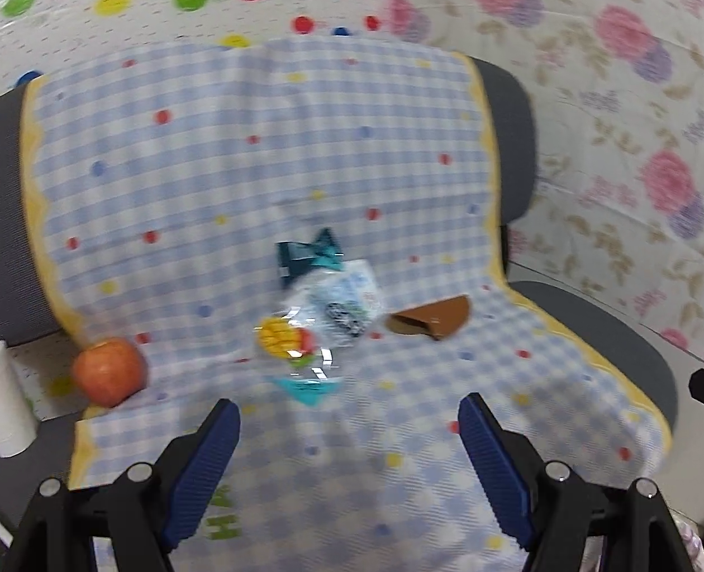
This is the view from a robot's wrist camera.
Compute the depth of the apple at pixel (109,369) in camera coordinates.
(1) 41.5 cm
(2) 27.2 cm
2
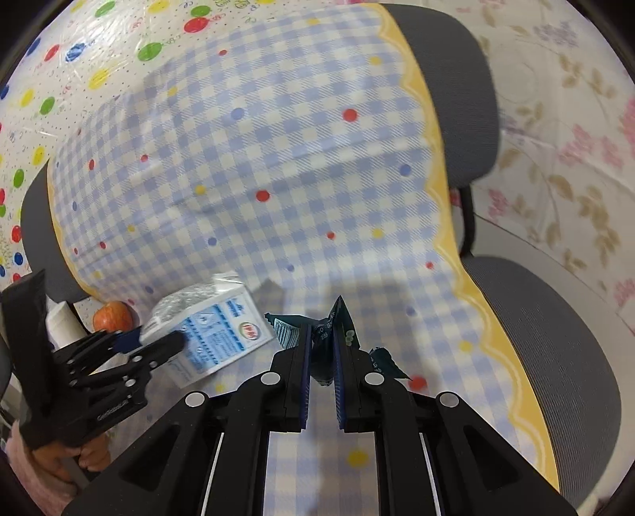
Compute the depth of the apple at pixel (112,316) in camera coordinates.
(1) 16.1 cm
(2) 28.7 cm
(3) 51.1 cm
2
